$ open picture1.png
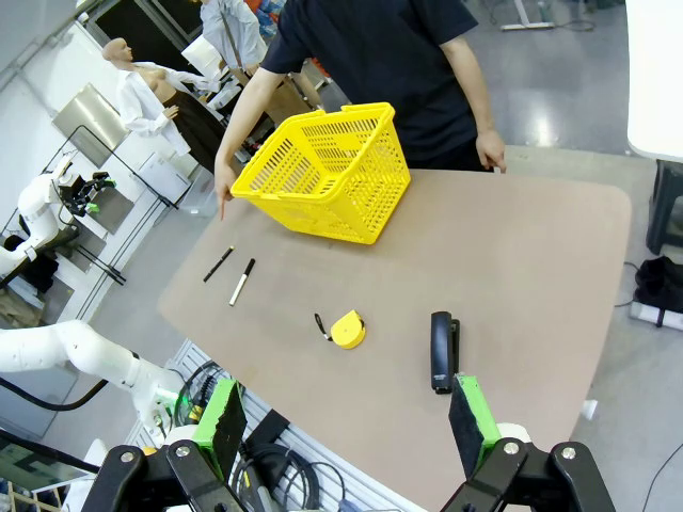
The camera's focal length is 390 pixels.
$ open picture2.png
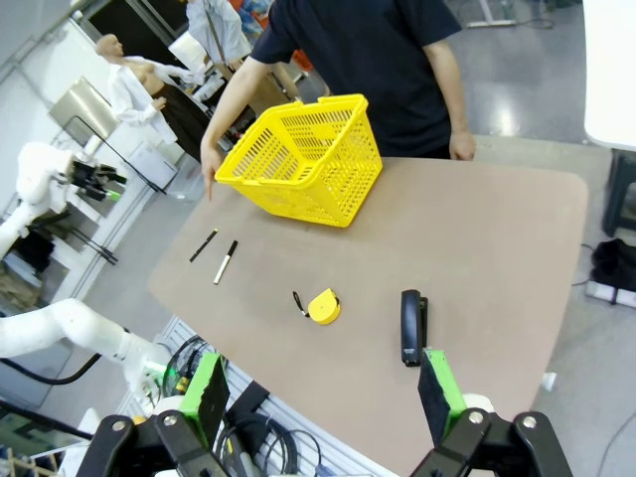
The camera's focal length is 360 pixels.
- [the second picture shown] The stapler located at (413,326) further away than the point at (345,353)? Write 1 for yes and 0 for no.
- 0
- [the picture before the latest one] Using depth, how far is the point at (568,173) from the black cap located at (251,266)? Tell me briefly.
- Roughly 1.641 metres in a straight line.
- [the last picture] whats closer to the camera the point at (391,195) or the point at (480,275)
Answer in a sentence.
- The point at (480,275) is closest.
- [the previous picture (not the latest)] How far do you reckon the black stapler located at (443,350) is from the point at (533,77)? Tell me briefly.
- Just about 2.537 metres.
